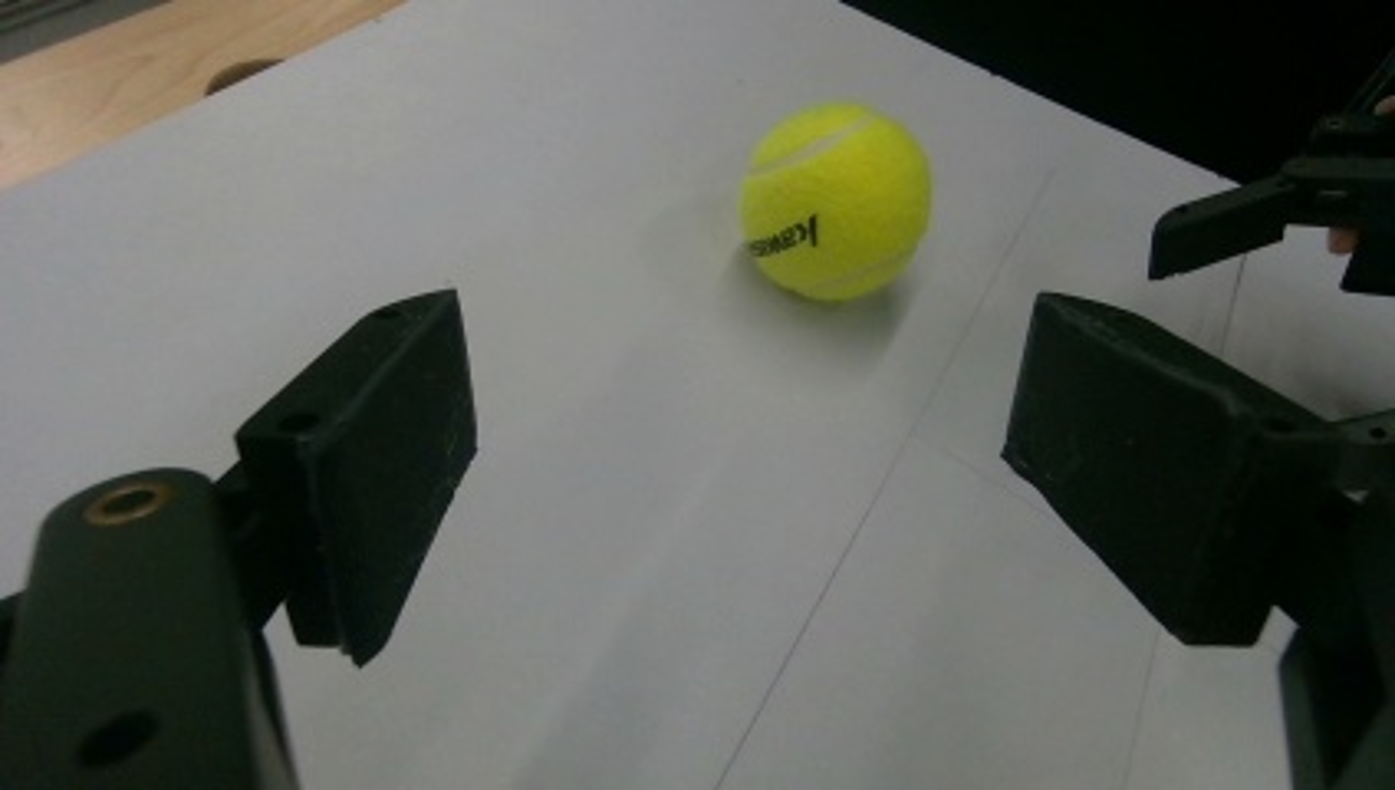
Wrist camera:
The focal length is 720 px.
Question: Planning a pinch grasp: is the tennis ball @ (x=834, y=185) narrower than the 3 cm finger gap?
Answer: No

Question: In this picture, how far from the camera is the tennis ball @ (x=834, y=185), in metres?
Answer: The tennis ball @ (x=834, y=185) sits about 0.223 m away.

